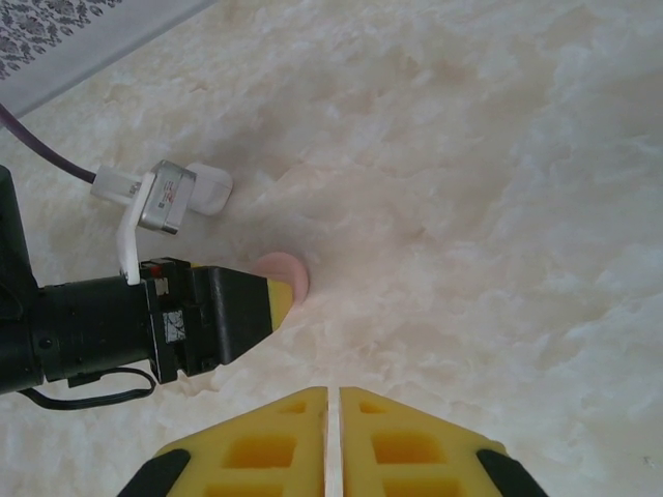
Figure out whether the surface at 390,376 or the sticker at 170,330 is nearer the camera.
the sticker at 170,330
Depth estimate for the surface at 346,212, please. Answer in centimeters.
32.4 centimeters
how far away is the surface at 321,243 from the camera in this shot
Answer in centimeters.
32.7 centimeters
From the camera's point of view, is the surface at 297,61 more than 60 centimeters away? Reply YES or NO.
NO
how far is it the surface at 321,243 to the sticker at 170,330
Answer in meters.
0.139 meters
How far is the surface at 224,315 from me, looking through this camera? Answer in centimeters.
24.3 centimeters
